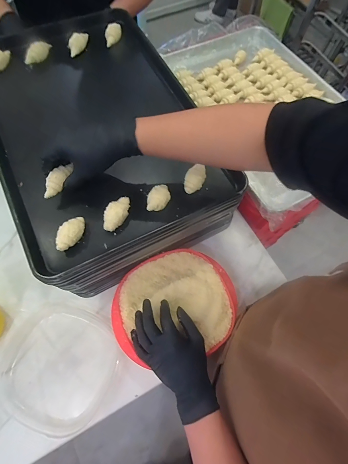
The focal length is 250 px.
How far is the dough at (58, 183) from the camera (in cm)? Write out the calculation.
Edges: (66, 165), (46, 198)
True size ≈ 6.6 cm
Size in the image = √((66 - 46)² + (198 - 165)²) = 39 px
Distance = focal length · true size / size in the image = 250 · 6.6 / 39 = 42.3 cm
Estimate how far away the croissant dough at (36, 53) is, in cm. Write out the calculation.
Edges: (25, 53), (49, 53)
True size ≈ 5.4 cm
Size in the image = 49 - 25 = 24 px
Distance = focal length · true size / size in the image = 250 · 5.4 / 24 = 56.2 cm
